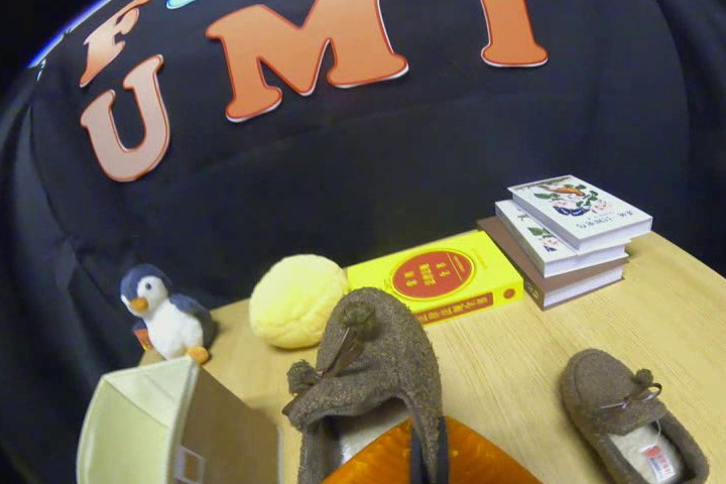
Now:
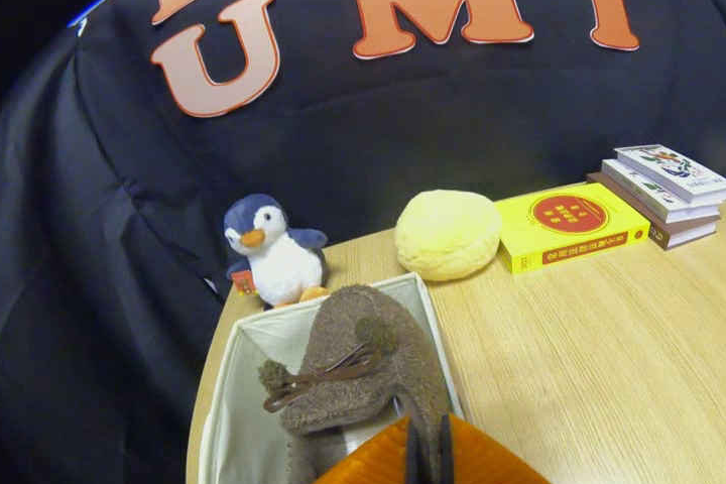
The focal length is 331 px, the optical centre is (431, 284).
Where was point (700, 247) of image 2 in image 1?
[592, 302]
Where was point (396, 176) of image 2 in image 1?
[279, 238]
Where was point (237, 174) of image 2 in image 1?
[154, 234]
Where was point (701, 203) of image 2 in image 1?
[594, 247]
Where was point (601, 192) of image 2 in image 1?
[481, 242]
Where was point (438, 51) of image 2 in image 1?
[305, 103]
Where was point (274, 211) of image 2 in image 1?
[155, 280]
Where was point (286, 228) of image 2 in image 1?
[168, 295]
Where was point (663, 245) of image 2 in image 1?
[541, 304]
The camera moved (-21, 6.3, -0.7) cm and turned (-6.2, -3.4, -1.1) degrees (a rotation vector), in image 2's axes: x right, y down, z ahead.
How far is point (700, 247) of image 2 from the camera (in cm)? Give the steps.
Same point in image 1: (592, 302)
Lens distortion: too large to triangulate
Depth by eye ~ 45.1 cm
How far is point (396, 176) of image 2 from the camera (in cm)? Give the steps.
Same point in image 1: (279, 238)
Lens distortion: too large to triangulate
Depth by eye ~ 66.8 cm
